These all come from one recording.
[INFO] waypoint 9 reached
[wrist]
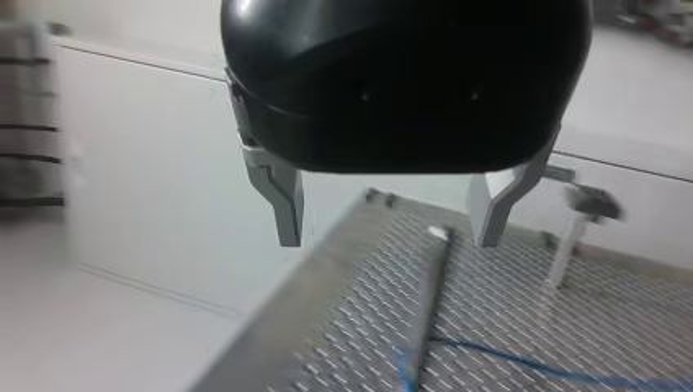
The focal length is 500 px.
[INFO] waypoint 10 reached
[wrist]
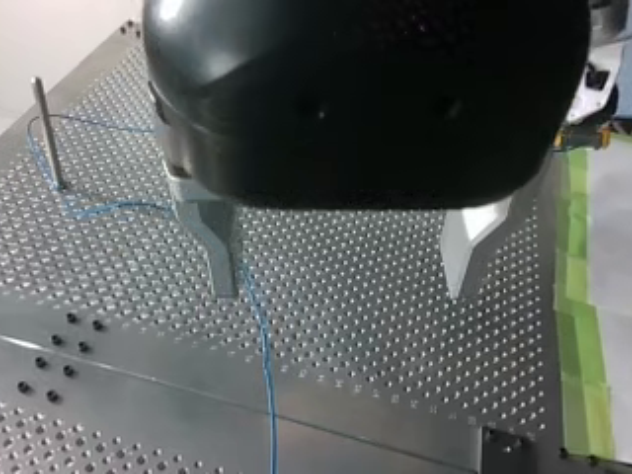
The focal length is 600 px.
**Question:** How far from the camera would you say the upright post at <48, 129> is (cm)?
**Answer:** 73.0 cm

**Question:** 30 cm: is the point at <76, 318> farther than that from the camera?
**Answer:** yes

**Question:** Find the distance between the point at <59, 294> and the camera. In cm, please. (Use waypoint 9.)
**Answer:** 145.6 cm

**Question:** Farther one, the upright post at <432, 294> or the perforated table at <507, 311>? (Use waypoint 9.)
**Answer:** the perforated table

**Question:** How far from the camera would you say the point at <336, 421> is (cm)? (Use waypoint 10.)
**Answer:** 59.5 cm

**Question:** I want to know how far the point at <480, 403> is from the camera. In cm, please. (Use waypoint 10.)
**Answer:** 63.1 cm

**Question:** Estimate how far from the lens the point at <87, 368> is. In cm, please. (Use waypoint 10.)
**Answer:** 60.2 cm

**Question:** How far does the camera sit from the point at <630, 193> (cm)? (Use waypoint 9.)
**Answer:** 103.5 cm

